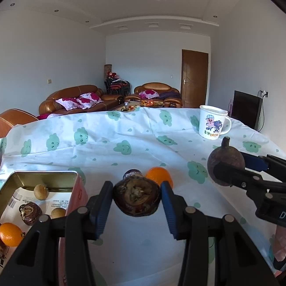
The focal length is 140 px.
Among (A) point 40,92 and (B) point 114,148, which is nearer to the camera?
(B) point 114,148

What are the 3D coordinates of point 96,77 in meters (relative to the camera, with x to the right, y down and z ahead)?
(-1.443, -2.086, 3.689)

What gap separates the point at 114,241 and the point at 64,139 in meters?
0.32

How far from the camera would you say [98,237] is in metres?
0.06

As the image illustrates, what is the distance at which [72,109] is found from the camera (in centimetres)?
206.1

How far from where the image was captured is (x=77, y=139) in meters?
0.35

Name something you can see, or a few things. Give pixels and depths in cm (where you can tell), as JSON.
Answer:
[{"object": "larger stemmed fruit", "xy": [225, 157], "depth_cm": 12.5}, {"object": "open tin", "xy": [4, 200]}, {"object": "dark brown water chestnut", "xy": [136, 198]}]

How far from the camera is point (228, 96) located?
2.60 meters

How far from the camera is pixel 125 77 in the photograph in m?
4.17

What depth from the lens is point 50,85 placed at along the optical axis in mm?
2169

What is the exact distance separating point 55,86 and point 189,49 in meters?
3.99

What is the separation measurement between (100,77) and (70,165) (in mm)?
4468

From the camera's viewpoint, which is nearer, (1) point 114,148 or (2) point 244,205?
(2) point 244,205

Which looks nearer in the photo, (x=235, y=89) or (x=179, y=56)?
(x=235, y=89)

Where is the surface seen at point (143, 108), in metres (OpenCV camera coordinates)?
(0.002, -0.121, 0.461)

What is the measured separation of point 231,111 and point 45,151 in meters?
2.48

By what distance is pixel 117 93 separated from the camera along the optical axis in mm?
3928

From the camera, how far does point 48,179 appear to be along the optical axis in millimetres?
176
